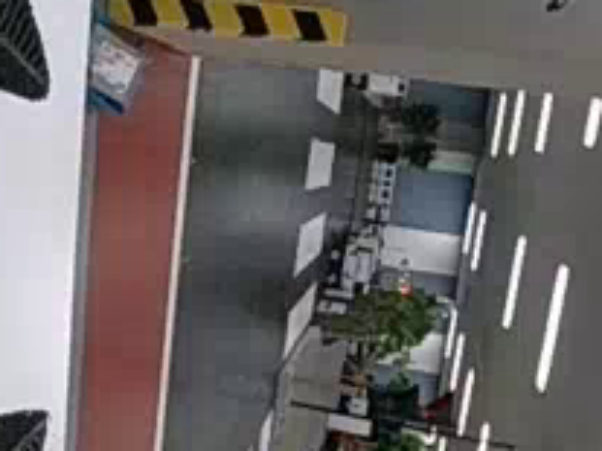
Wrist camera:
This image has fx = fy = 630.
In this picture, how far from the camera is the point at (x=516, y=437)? Close to 6.917 metres.
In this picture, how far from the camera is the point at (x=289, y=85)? Close to 5.224 metres.
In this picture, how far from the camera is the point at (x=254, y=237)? Close to 4.761 metres.
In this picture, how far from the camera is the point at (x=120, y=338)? Close to 2.857 metres.
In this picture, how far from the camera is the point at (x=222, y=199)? Close to 3.874 metres.
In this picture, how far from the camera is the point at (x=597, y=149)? Close to 5.726 metres.
